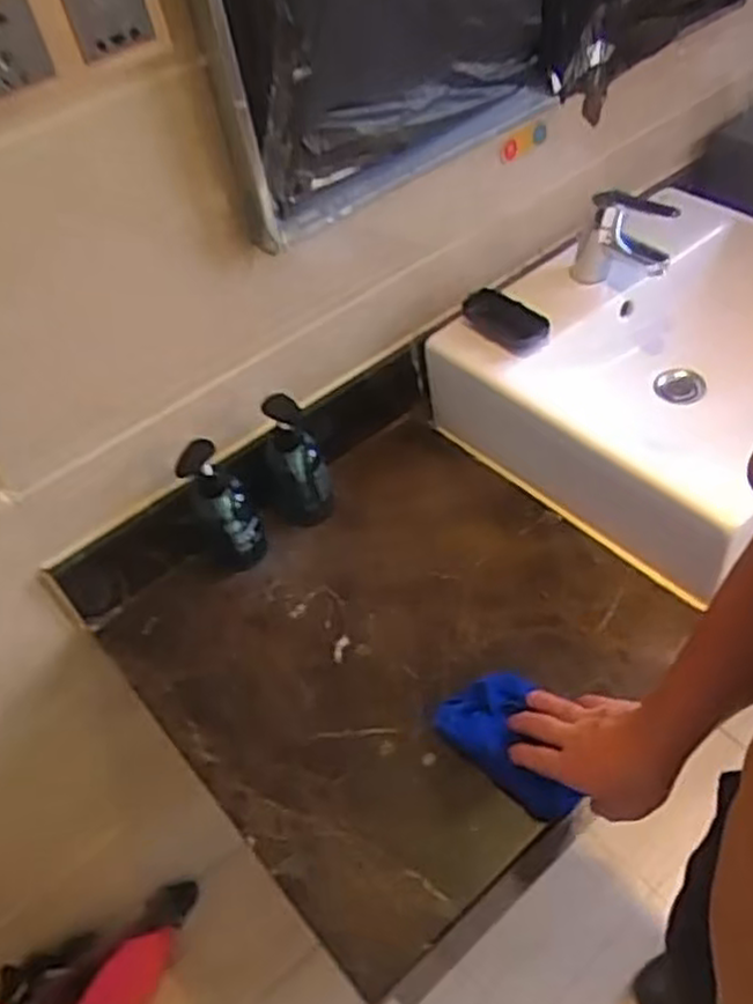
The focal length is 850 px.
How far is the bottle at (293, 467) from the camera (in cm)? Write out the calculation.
Endpoints: (280, 392), (312, 524)
Real size ≈ 15.6 cm
Apparent size = √((312 - 280)² + (524 - 392)²) = 136 px
Distance = focal length × real size / apparent size = 850 × 15.6 / 136 = 97.5 cm
